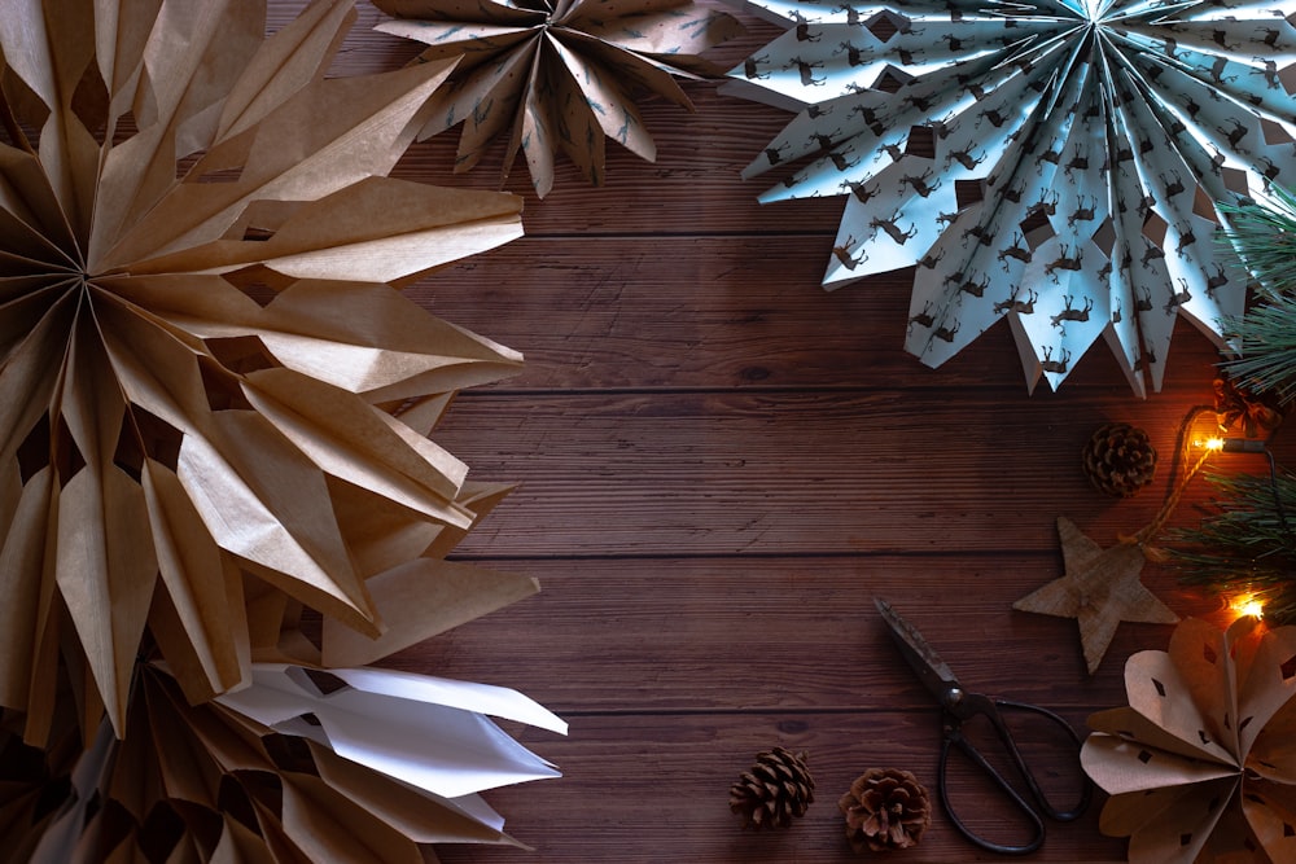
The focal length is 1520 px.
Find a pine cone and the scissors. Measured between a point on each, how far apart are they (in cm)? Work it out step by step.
Pine cone: at (885, 811), depth ≈ 87.9 cm
Scissors: at (955, 737), depth ≈ 91.1 cm
Offset in the image plane ≈ 5.9 cm
Depth offset = 91.1 - 87.9 = 3.2 cm
Straight-line distance = √(offset in the image plane² + depth offset²) = √(5.9² + 3.2²) = 6.7 cm
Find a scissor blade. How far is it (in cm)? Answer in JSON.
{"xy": [919, 654], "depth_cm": 90.3}
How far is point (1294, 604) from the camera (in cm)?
89.0
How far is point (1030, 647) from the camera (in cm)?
93.3
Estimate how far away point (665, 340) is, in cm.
92.6
